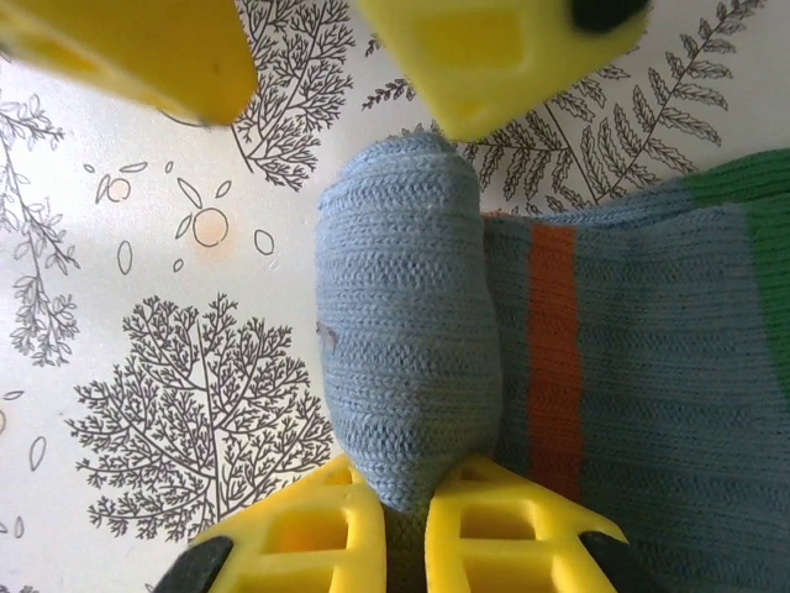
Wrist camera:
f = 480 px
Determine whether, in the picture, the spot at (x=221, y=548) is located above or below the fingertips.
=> below
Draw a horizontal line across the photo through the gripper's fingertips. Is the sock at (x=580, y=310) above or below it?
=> above
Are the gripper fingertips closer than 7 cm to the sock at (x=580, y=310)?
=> yep
